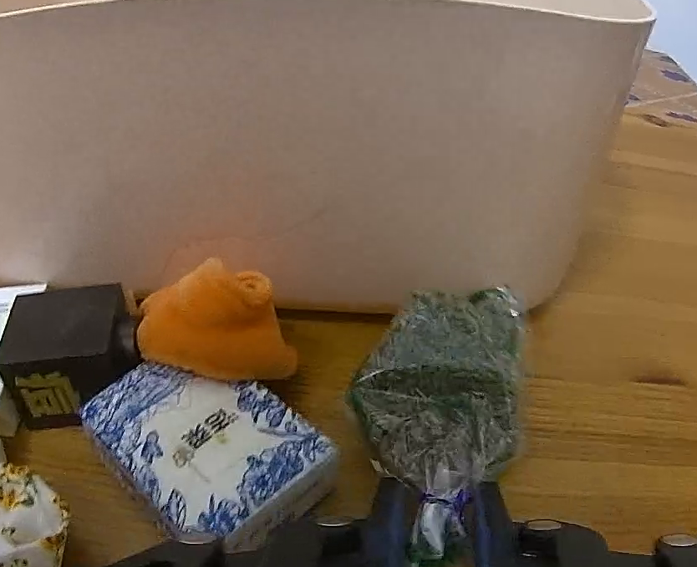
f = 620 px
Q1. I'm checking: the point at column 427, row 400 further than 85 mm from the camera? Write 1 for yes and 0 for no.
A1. 1

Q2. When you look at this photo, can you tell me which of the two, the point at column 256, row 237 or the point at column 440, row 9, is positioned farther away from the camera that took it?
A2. The point at column 256, row 237.

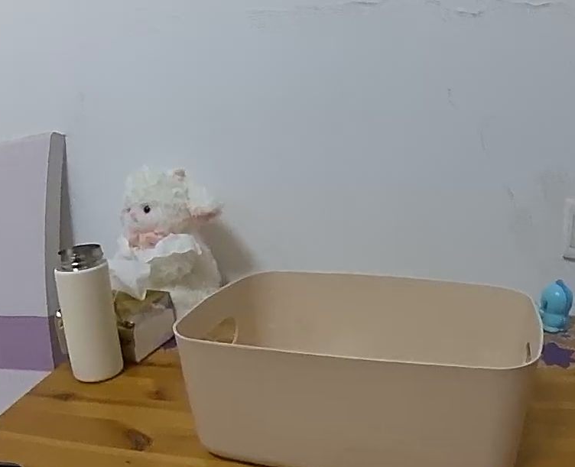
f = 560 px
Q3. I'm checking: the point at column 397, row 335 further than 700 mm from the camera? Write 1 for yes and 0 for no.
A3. 0

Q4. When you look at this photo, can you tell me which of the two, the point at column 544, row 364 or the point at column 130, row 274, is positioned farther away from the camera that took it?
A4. The point at column 130, row 274.

